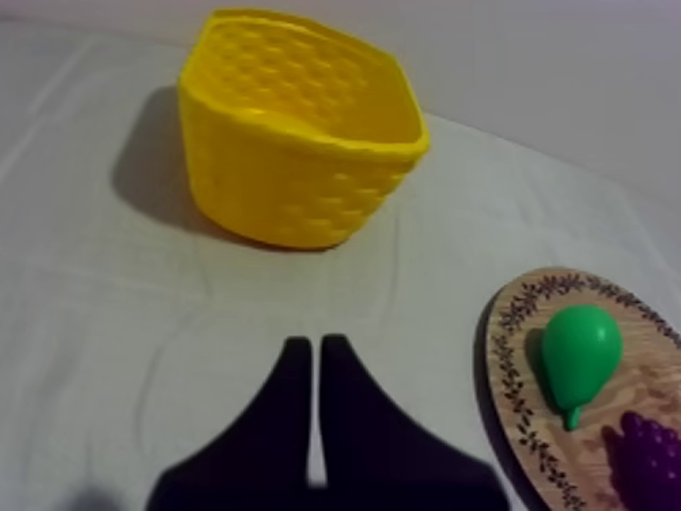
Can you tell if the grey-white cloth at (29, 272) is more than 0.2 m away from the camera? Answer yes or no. yes
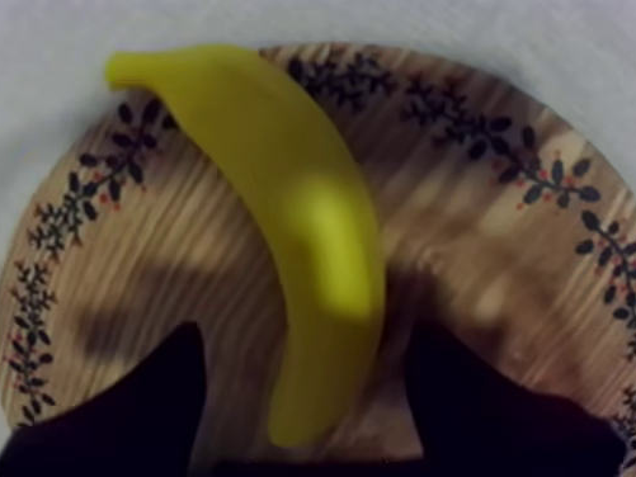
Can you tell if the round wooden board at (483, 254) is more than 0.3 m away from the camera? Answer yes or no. no
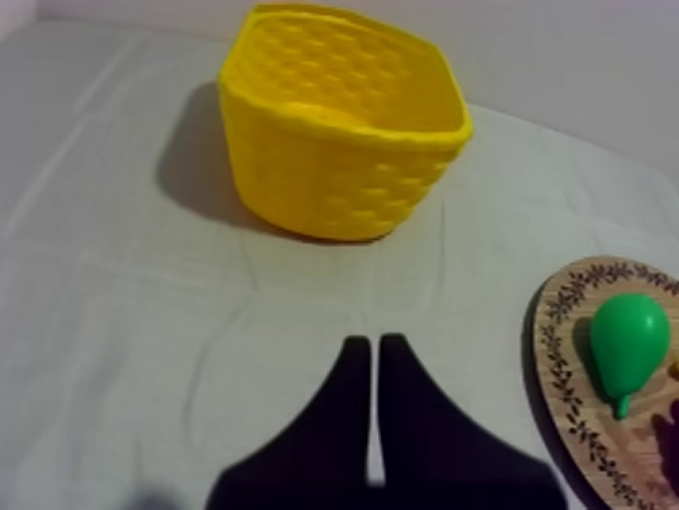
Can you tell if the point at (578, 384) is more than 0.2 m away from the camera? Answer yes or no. yes
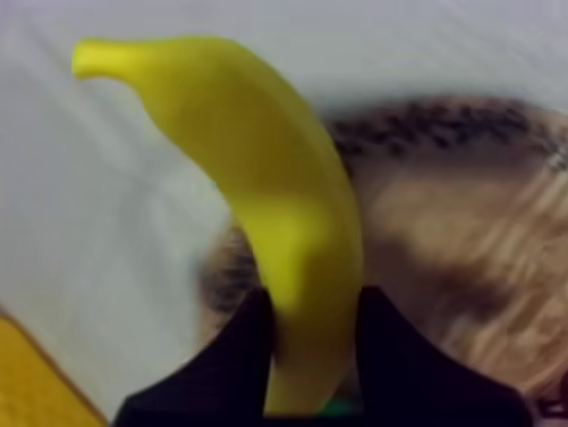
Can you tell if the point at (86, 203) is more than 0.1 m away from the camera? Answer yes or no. yes
